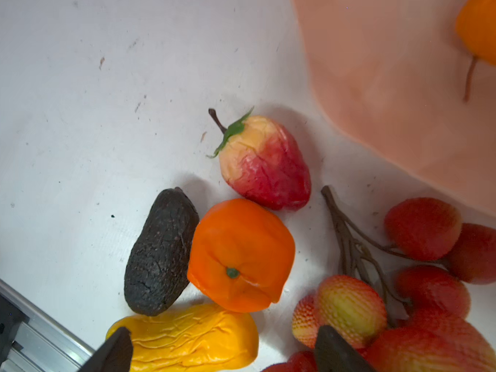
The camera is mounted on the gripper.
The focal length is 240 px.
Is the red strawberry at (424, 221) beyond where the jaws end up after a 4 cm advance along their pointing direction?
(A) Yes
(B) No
A
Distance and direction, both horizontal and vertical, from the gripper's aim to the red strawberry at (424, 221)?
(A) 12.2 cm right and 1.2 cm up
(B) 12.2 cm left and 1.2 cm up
A
